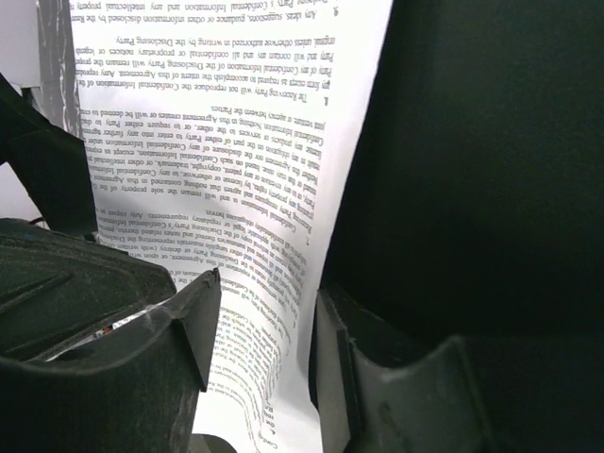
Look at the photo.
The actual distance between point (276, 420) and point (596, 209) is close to 15.2 centimetres.
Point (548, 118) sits 8.7 centimetres from the camera.
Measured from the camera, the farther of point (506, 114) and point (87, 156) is point (87, 156).
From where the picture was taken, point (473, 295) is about 10.7 centimetres away.
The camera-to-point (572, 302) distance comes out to 9.0 centimetres.
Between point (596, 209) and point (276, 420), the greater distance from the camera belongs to point (276, 420).
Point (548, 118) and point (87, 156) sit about 18.6 centimetres from each other.
